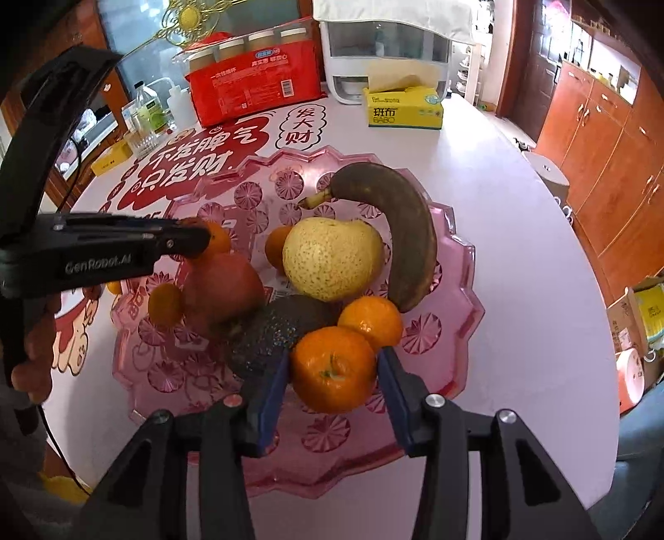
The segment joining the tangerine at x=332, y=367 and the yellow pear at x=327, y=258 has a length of sixty-nine millimetres.
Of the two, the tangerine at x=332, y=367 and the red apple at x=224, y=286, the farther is the red apple.
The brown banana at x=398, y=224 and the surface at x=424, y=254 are twenty-eight millimetres apart.
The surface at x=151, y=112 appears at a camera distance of four hundred forty-five millimetres.
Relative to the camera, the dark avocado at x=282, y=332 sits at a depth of one hundred forty-seven millimetres.
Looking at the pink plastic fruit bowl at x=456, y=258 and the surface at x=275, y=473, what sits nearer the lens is the surface at x=275, y=473.
